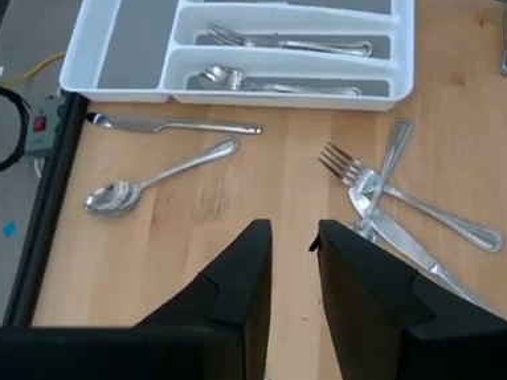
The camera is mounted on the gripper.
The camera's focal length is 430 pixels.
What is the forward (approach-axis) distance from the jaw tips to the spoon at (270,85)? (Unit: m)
Around 0.392m forward.
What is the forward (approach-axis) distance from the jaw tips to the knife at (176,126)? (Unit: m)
Around 0.385m forward.
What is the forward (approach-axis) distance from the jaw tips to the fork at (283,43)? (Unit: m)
Around 0.426m forward.
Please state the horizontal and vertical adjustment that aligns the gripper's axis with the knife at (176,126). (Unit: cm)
Go 10.9cm left and 7.1cm down.
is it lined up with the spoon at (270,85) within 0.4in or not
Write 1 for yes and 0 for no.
0
